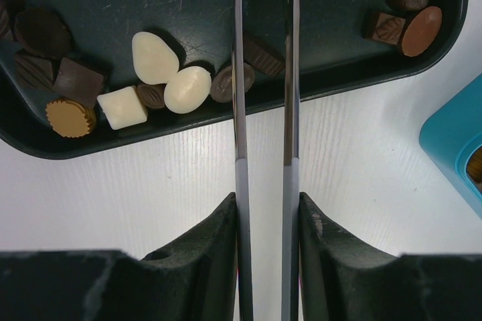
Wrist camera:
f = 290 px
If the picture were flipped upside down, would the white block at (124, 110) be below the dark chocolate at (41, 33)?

No

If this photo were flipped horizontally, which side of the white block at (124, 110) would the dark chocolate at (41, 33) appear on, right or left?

Right

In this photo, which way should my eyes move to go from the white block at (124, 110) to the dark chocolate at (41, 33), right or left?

Left

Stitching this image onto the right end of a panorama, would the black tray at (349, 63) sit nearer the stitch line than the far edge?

No

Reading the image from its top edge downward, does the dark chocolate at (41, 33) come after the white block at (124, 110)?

No

